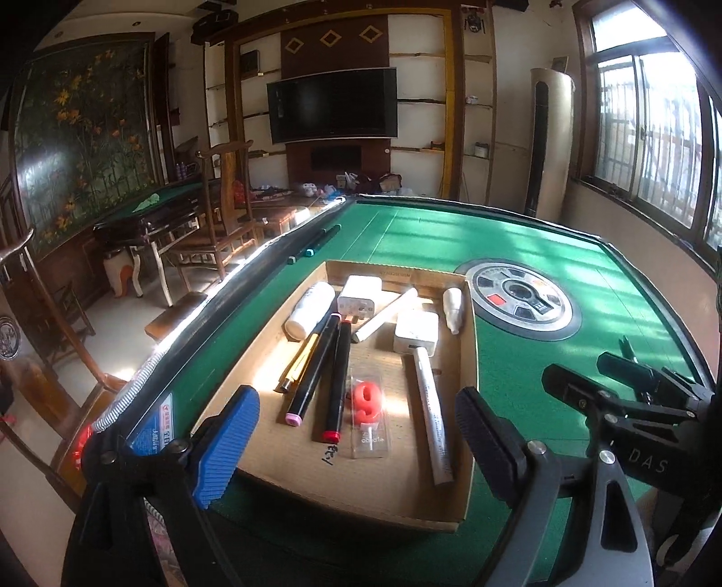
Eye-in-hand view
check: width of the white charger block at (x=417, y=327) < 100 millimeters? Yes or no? yes
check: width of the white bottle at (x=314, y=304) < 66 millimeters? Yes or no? yes
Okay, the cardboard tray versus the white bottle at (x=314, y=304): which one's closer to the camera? the cardboard tray
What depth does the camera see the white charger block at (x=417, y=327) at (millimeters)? It's about 291 millimeters away.
